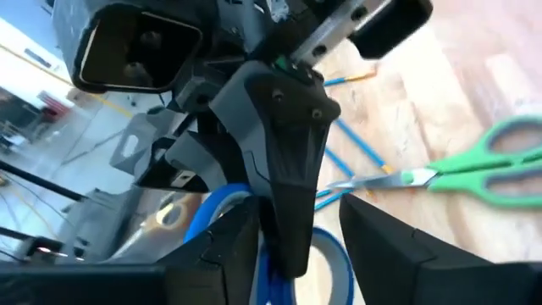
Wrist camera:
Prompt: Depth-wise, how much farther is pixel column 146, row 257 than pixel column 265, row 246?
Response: 0.209 m.

